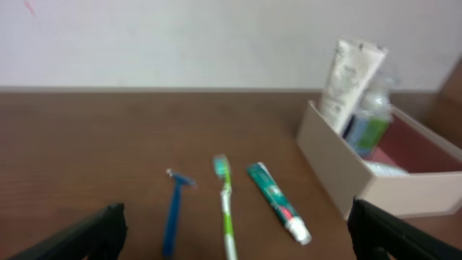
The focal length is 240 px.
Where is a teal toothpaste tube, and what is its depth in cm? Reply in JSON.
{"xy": [257, 170], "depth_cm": 37.8}
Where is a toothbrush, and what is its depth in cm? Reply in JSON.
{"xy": [220, 161], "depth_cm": 39.9}
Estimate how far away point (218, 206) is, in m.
0.325
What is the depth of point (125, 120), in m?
0.460
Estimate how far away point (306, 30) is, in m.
0.600
